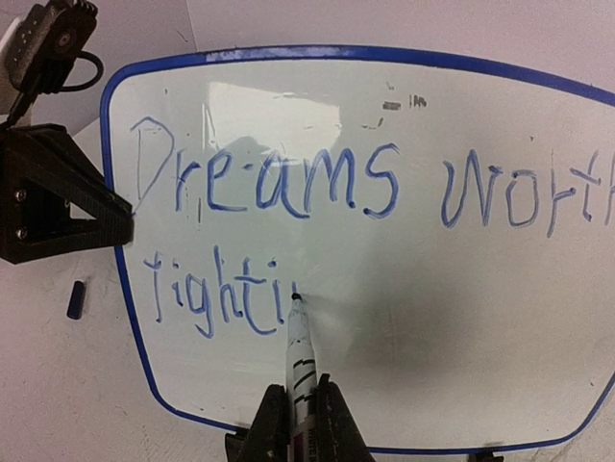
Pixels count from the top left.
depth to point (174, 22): 637 millimetres
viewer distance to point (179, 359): 169 millimetres
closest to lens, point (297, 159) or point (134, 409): Point (297, 159)
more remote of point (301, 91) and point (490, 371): Point (490, 371)
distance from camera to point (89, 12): 117 millimetres
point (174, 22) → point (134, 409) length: 777 millimetres
